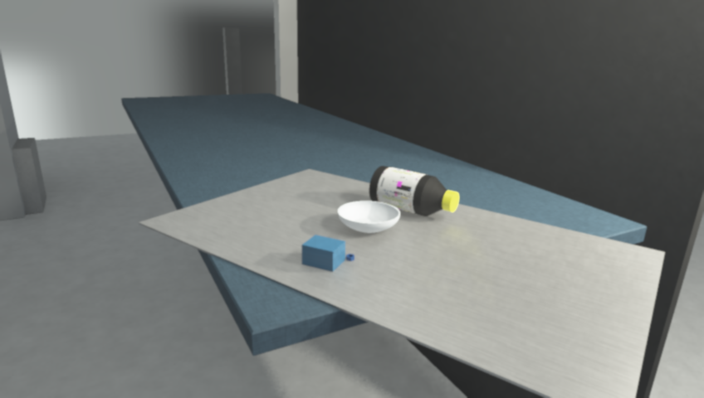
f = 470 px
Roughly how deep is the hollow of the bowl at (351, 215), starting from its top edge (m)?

0.020 metres

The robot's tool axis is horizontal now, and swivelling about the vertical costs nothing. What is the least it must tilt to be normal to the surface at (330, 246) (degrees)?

89°

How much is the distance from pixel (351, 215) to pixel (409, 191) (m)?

0.093 metres

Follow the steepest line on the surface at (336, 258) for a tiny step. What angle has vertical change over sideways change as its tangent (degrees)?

90°

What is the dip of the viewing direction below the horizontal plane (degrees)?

19°

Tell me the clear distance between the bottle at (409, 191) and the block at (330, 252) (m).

0.171 metres

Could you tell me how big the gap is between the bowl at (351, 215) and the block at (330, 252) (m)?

0.063 metres

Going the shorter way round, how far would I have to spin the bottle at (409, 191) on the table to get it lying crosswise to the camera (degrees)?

36°

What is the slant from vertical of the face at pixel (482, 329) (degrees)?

90°

